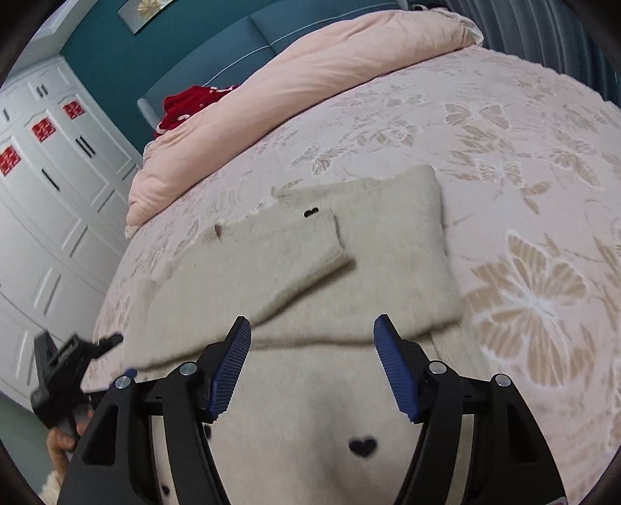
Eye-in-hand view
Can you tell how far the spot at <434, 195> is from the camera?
8.4 inches

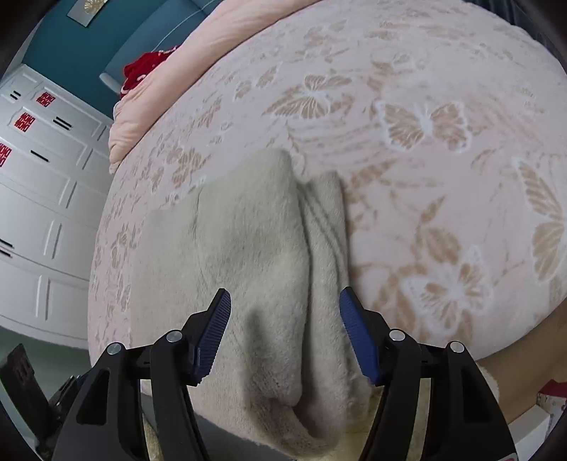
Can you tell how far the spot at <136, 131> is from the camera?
31.1 inches

